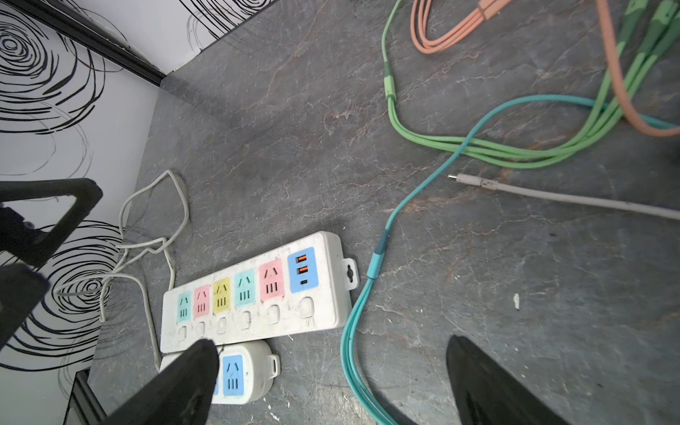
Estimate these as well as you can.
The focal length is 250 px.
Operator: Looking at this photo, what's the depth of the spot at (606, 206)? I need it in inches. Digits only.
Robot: 5.9
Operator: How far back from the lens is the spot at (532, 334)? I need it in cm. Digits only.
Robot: 16.0
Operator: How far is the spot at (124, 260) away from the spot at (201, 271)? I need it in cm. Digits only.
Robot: 32.0
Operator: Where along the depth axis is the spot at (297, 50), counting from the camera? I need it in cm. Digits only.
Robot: 34.3
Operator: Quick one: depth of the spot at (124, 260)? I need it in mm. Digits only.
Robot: 536
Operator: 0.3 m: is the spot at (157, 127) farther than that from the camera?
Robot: yes
